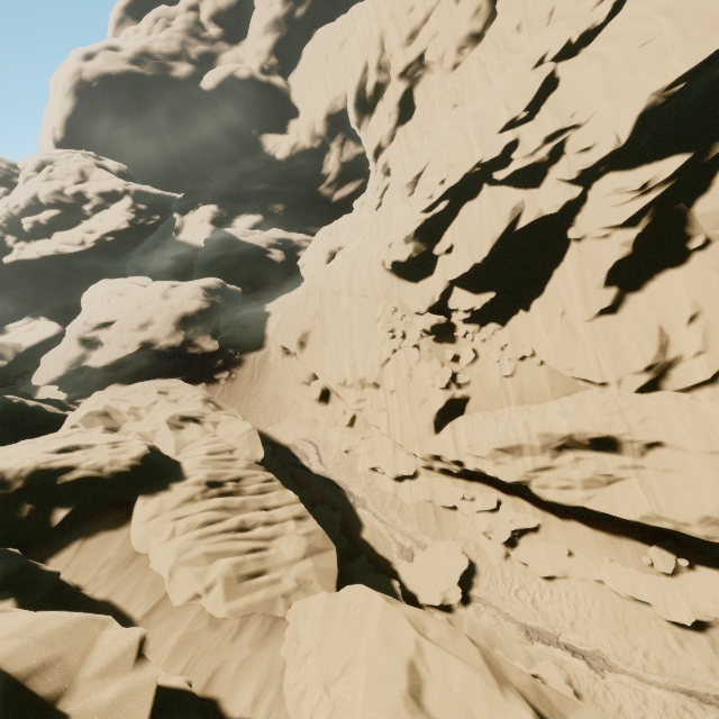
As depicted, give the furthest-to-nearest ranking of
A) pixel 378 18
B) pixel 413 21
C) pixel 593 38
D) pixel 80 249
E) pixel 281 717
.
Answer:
pixel 80 249
pixel 378 18
pixel 413 21
pixel 593 38
pixel 281 717

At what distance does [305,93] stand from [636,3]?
266 ft

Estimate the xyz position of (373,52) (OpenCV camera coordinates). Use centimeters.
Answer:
(124, -2707, 3167)

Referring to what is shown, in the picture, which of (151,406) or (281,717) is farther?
(151,406)

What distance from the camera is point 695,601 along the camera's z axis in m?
10.9

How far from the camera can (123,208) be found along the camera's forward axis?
148 feet

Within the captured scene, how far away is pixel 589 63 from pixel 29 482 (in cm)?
2334

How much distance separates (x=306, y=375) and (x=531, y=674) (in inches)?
715

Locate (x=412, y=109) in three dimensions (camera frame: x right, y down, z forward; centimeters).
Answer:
(481, -2251, 3238)

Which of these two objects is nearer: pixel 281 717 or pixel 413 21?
pixel 281 717

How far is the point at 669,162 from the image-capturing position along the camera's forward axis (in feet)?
36.3

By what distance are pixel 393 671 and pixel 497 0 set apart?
110 ft

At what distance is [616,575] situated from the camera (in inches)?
467

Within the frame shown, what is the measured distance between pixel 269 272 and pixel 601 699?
5076cm

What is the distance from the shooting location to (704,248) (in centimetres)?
1156

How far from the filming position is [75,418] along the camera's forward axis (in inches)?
603

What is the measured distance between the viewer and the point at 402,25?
28672 mm

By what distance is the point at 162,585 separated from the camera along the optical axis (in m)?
9.68

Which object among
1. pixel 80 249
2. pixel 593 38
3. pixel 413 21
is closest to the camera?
pixel 593 38

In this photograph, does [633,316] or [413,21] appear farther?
[413,21]

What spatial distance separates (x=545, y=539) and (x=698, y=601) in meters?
4.22

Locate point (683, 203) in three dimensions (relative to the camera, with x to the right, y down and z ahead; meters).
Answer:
(10.24, -4.92, 11.36)

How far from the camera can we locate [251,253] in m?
51.6
